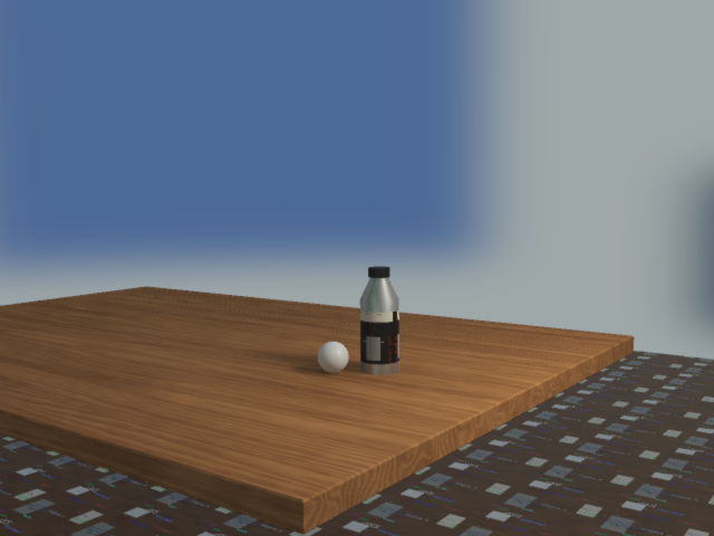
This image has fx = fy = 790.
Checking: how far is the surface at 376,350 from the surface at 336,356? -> 5.5cm
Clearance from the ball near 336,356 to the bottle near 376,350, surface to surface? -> 1.7cm
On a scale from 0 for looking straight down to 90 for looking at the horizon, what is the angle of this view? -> 84°
